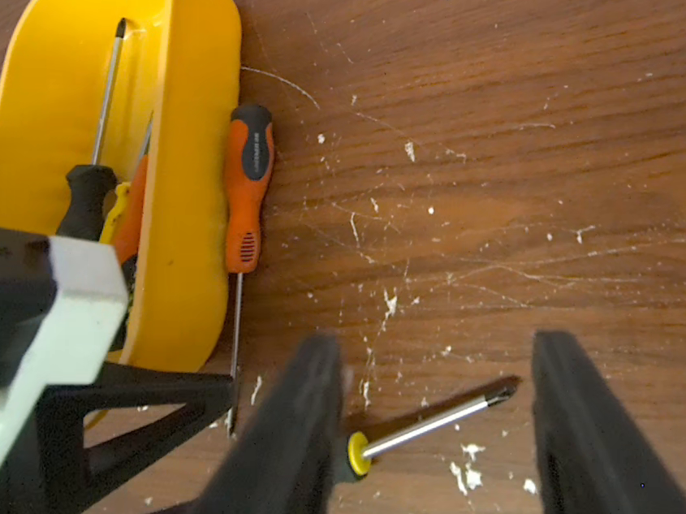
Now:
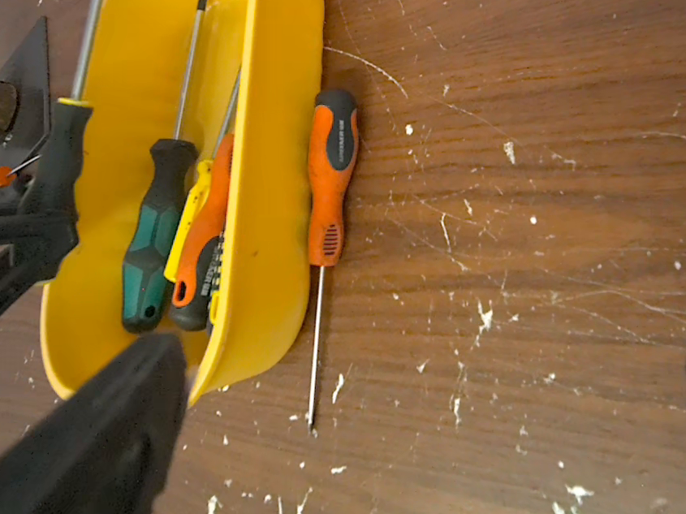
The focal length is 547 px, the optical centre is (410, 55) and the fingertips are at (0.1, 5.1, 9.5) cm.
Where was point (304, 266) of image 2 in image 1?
[221, 275]
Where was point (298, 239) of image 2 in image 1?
[216, 249]
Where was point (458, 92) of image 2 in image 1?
[364, 101]
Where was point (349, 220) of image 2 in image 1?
[266, 227]
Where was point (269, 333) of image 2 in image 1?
[186, 343]
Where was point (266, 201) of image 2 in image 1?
[182, 215]
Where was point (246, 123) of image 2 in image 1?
[160, 143]
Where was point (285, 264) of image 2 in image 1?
[202, 274]
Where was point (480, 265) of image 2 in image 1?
[385, 256]
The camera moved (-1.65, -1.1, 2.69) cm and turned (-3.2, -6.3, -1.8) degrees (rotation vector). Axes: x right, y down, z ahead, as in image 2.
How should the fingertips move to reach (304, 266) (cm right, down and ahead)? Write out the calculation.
Match in image 1: (221, 275)
Lens distortion: small
Without the rotation = (221, 275) rotated by (3.2, 6.3, 1.8) degrees = (283, 229)
Shift in y = 229 - 266 = -37 px
Pixels from centre = 229 - 55 = 174 px
Depth = (focal length · move down - pixels from centre · move ahead) / shift = (547 · (-1.1) - 174 · 2.69) / (-37) = (-601.7 - 468.06) / (-37) = -1069.76 / (-37) = 28.9 cm
Right of the camera ≈ -5.7 cm
Down from the camera ≈ 10.4 cm
Offset = (right, down, depth) - fingertips = (-5.7, 10.4, 28.9) - (0.1, 5.1, 9.5) = (-5.8, 5.3, 19.4) cm
Between the fingers? no
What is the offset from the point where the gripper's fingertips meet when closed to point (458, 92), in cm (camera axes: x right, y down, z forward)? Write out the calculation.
Match in image 1: (364, 101)
Lens distortion: small
Without the rotation = (364, 101) rotated by (3.2, 6.3, 1.8) degrees = (423, 70)
Shift in x = 423 - 458 = -35 px
Pixels from centre = 423 - 410 = 13 px
Depth = (focal length · move right - pixels from centre · move ahead) / shift = (547 · (-1.65) - 13 · 2.69) / (-35) = (-902.55 - 34.97) / (-35) = -937.52 / (-35) = 26.8 cm
Right of the camera = (x - centre x) · depth / focal length = (458 - 410) · 26.8 / 547 = 2.4 cm
Down from the camera = (y - centre y) · depth / focal length = (92 - 55) · 26.8 / 547 = 1.8 cm
Offset = (right, down, depth) - fingertips = (2.4, 1.8, 26.8) - (0.1, 5.1, 9.5) = (2.3, -3.3, 17.3) cm
Between the fingers? no
